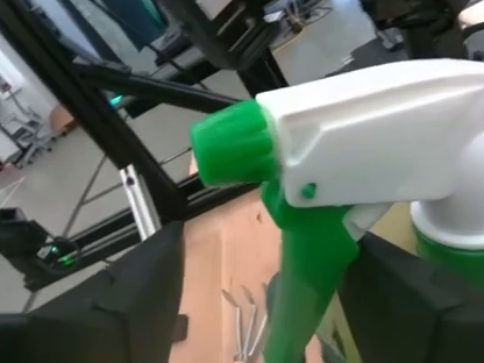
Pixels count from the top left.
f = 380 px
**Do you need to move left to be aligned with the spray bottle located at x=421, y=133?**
No

